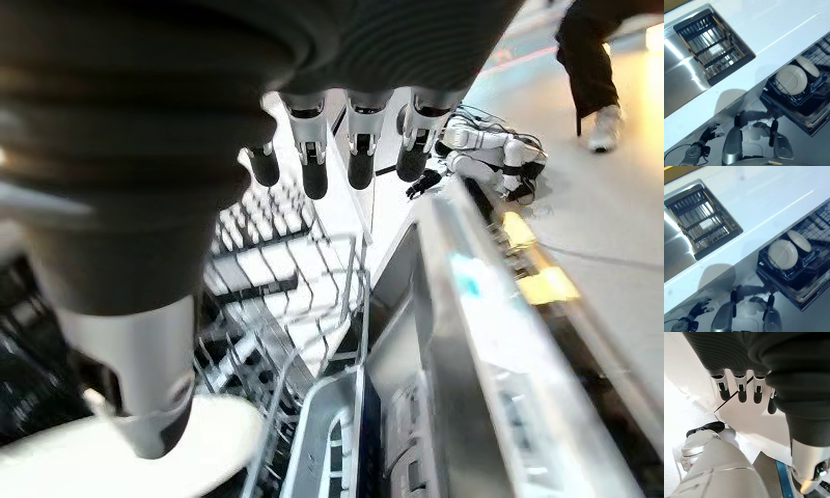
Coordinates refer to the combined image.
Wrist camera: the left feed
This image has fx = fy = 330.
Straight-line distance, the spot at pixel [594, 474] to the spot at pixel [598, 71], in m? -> 1.599 metres
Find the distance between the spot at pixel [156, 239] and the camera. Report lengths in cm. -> 5.8 centimetres
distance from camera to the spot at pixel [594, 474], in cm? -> 15.1 centimetres
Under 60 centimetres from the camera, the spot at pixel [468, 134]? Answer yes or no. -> No
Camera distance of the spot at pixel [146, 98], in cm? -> 4.5 centimetres
